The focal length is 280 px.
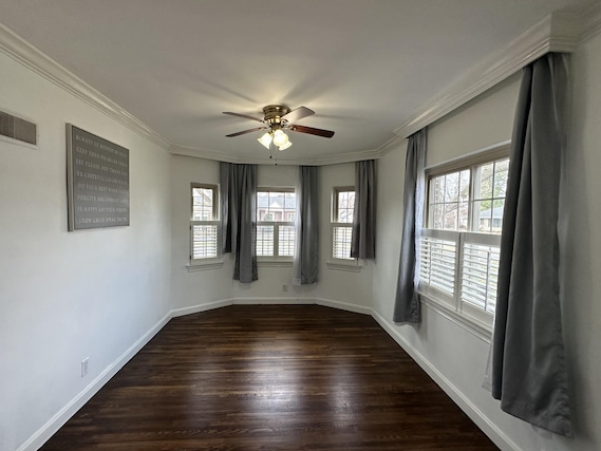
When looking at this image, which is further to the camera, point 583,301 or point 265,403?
point 265,403

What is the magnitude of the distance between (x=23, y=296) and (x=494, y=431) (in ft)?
10.5

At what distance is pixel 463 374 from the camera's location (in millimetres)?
2295

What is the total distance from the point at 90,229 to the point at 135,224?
79cm

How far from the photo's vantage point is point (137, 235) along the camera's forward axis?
3.08 metres

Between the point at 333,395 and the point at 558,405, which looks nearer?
the point at 558,405

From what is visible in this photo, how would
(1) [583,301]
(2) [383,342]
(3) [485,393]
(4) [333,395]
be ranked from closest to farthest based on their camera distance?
1. (1) [583,301]
2. (3) [485,393]
3. (4) [333,395]
4. (2) [383,342]

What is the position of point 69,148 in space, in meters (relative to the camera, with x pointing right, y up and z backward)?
(-1.72, 0.57, -2.02)

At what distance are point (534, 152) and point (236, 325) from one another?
145 inches

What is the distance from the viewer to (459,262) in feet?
7.92

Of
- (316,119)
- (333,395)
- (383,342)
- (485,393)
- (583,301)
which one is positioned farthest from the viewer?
(383,342)

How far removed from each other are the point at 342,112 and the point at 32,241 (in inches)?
102

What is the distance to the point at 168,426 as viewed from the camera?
2.01 metres

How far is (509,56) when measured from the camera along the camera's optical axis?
1.68 m

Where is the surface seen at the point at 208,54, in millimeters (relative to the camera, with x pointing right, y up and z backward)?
(-568, 1050, -1706)

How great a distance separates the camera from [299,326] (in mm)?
3942

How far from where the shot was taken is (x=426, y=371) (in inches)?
112

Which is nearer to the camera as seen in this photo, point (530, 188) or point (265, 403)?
point (530, 188)

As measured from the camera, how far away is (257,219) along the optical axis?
485 cm

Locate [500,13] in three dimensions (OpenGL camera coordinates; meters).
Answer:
(0.97, 1.04, -1.40)

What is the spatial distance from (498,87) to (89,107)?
309 centimetres

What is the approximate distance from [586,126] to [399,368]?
250 centimetres

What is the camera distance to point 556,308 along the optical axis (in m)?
1.49
